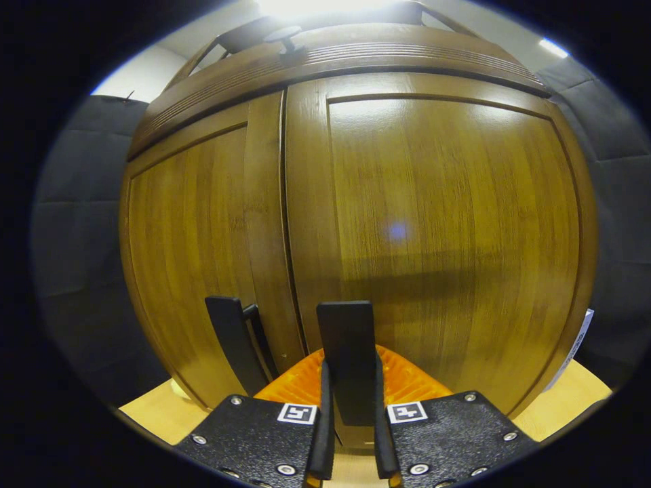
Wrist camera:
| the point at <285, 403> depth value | 65 millimetres |
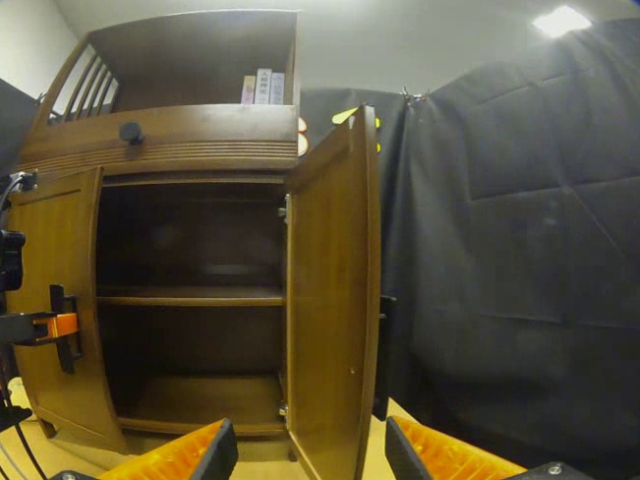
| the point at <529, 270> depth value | 636 millimetres |
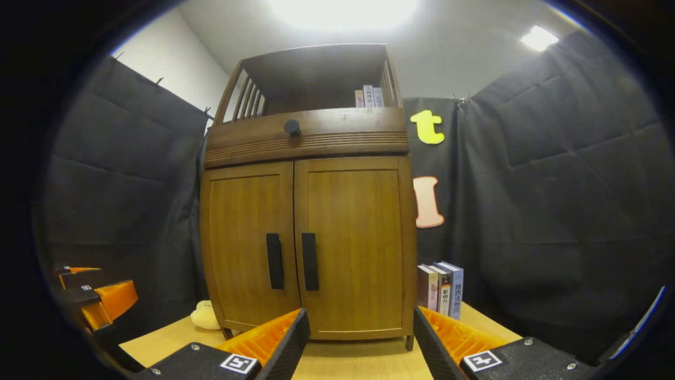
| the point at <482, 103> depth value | 894 millimetres |
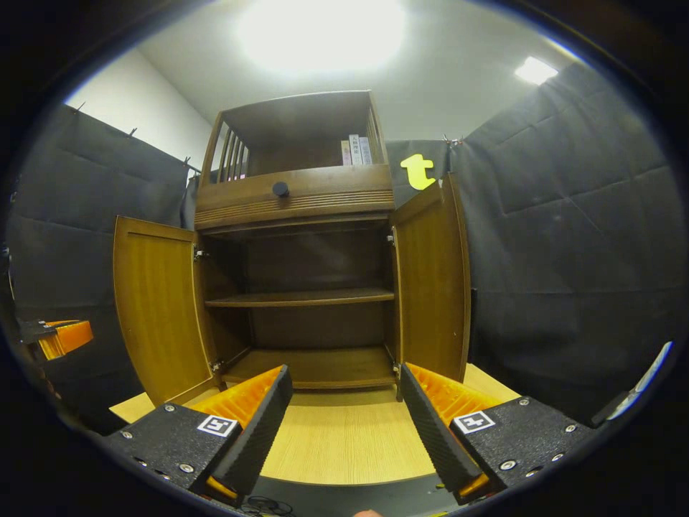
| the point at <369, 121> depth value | 709 millimetres |
